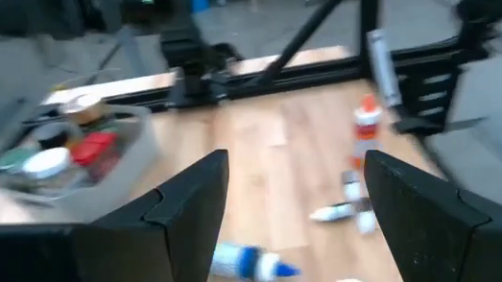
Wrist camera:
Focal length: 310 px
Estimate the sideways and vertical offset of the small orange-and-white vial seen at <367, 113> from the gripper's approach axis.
117 mm to the right / 87 mm down
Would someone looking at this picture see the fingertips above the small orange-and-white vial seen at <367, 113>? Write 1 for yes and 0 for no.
0
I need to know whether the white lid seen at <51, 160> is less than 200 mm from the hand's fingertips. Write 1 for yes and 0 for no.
0
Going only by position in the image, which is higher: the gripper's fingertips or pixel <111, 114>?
pixel <111, 114>
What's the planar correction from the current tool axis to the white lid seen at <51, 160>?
286 mm to the left / 134 mm down
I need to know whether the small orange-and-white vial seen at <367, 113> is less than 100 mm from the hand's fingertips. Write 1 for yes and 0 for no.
0
